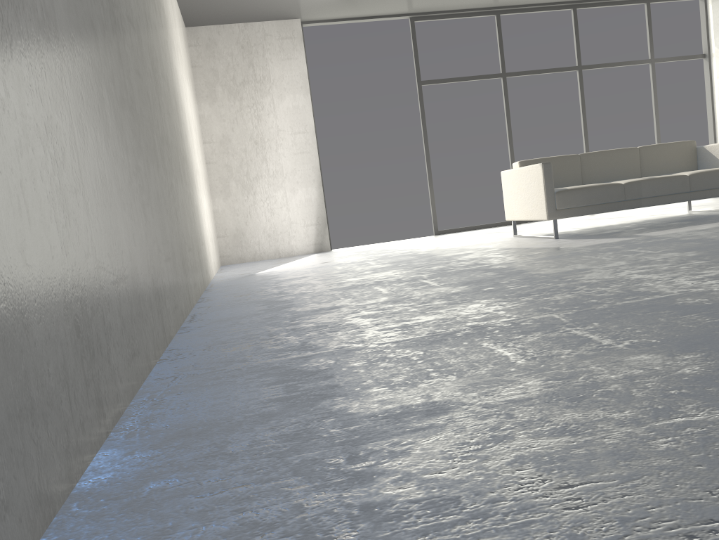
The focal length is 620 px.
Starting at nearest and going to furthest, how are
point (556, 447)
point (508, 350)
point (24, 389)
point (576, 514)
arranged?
point (576, 514) < point (24, 389) < point (556, 447) < point (508, 350)

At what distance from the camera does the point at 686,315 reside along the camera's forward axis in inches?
70.7

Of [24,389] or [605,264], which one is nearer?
[24,389]

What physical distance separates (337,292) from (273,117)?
3.90 m

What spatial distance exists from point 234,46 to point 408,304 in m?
4.89

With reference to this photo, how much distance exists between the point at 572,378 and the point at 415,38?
250 inches

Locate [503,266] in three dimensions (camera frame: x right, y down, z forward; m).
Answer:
(0.81, -0.02, 3.51)

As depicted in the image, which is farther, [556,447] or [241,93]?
[241,93]

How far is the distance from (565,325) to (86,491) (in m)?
1.36

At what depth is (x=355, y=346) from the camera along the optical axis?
1.94 metres

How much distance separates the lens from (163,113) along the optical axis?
3301 mm

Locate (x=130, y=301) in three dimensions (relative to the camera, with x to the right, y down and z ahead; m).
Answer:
(-0.66, 0.09, 1.79)

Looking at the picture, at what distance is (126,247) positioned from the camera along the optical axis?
184 centimetres

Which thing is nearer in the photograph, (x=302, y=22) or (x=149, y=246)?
(x=149, y=246)

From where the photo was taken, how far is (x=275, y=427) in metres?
1.28

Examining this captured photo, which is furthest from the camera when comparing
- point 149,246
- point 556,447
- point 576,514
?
point 149,246

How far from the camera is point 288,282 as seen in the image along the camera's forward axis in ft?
13.5

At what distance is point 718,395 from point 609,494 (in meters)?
0.45

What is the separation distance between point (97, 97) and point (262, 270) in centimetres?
370

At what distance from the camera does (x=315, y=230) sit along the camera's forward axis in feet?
22.4

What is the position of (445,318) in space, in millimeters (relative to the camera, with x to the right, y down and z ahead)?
(304, 172, 2199)

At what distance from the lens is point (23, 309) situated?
3.22 ft

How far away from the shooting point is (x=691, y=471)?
874mm
